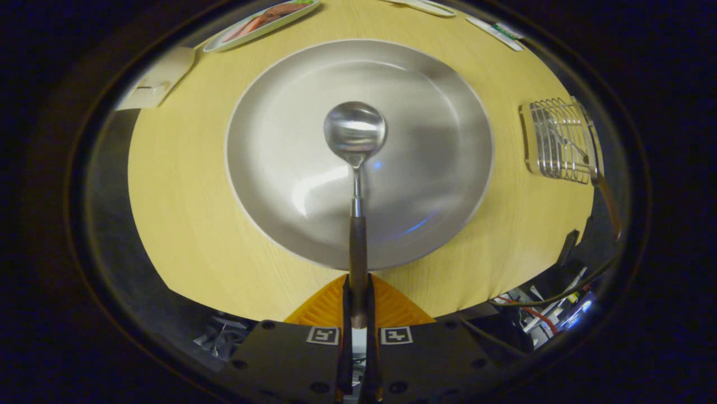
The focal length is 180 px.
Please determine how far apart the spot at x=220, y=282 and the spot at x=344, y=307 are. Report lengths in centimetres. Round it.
Roughly 21 centimetres in a straight line.
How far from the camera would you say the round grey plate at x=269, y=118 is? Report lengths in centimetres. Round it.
Estimated at 11 centimetres.
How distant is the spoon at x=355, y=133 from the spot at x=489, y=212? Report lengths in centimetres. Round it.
I get 15 centimetres.
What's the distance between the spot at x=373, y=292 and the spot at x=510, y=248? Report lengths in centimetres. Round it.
I get 18 centimetres.
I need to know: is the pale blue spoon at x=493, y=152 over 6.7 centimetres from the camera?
I don't see any pale blue spoon in this image.
